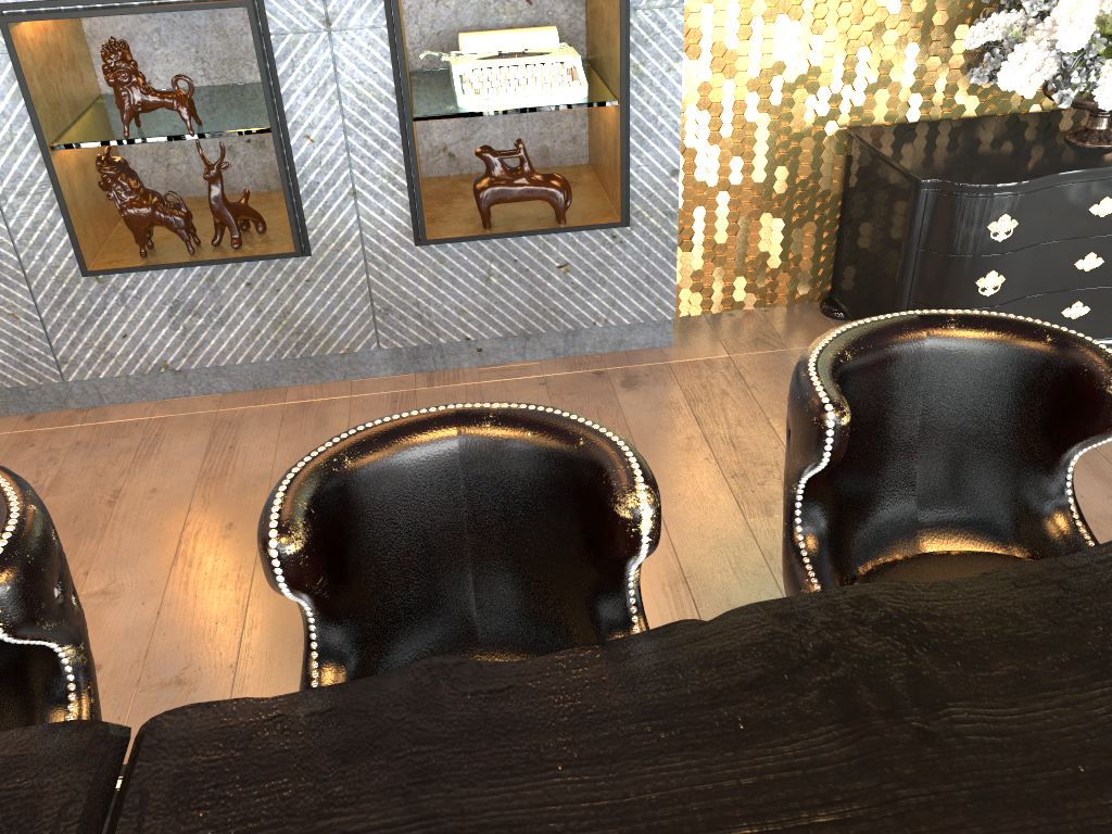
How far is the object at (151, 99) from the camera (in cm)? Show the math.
Endpoints: (124, 40), (124, 138)
Physical size ≈ 30.1 cm
Apparent size = 138 − 40 = 98 px
Focal length ≈ 960 px
Distance = focal length × physical size ÷ apparent size = 960 × 30.1 ÷ 98 = 294.9 cm
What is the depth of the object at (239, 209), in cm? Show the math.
Endpoints: (220, 143), (237, 249)
Physical size ≈ 36.2 cm
Apparent size = √((237 − 220)² + (249 − 143)²) = 107 px
Distance = focal length × physical size ÷ apparent size = 960 × 36.2 ÷ 107 = 324.8 cm
